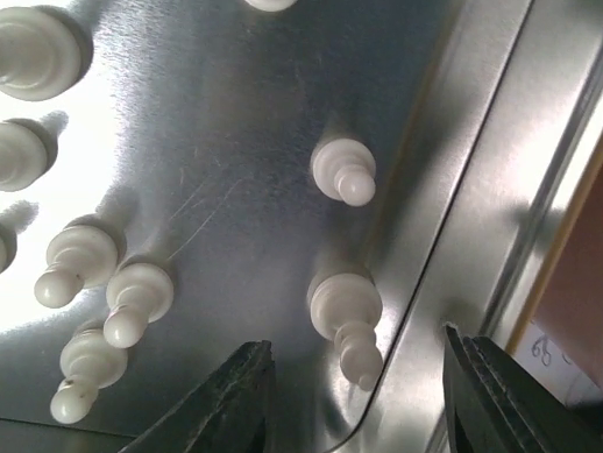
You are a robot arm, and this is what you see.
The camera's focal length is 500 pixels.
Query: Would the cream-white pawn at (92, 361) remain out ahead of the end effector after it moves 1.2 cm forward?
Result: Yes.
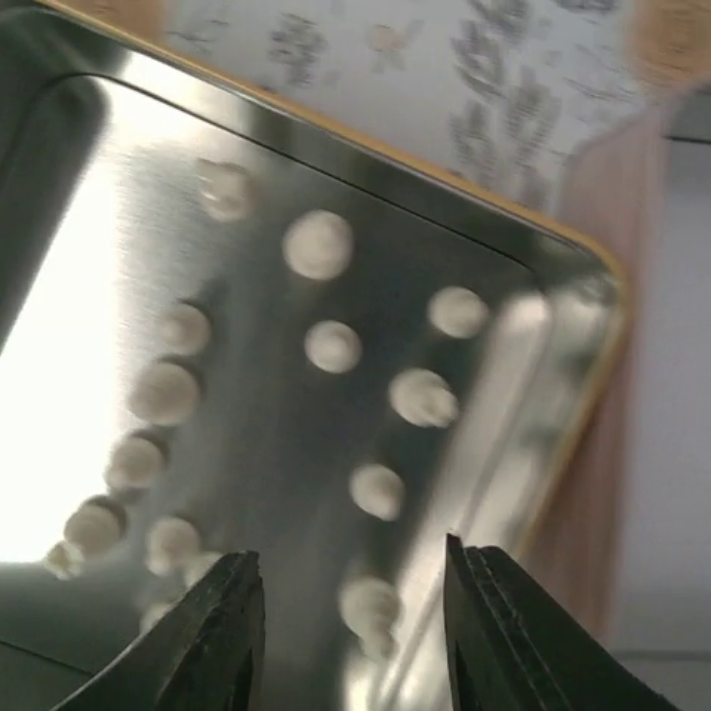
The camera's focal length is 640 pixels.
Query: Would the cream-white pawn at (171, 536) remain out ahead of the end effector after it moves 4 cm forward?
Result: Yes.
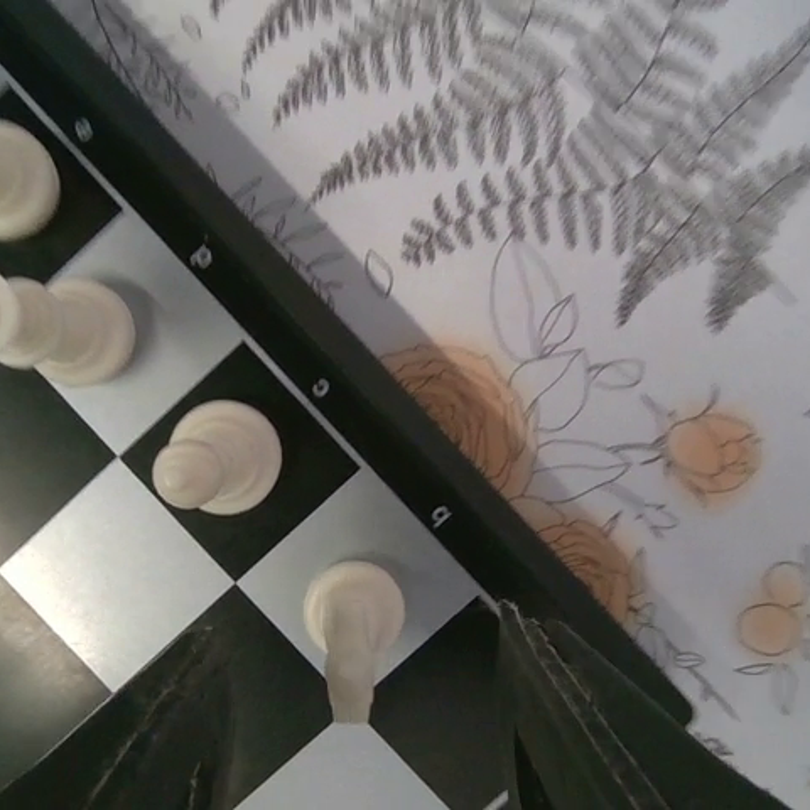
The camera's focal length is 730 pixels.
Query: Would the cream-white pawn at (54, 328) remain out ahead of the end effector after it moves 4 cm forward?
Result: No.
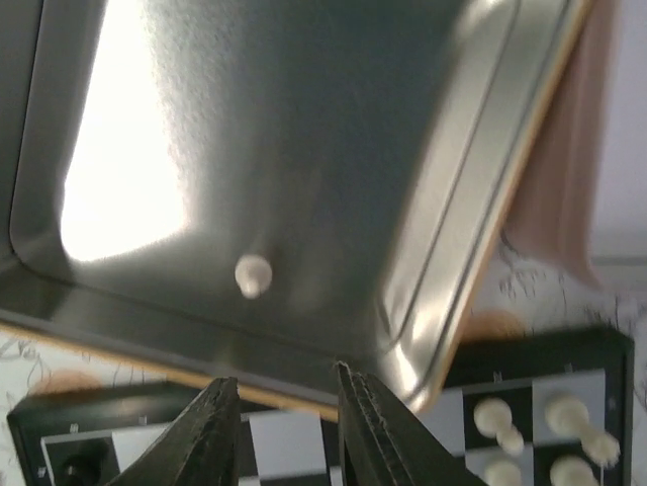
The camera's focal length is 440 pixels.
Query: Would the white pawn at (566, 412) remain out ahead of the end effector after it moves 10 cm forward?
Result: No.
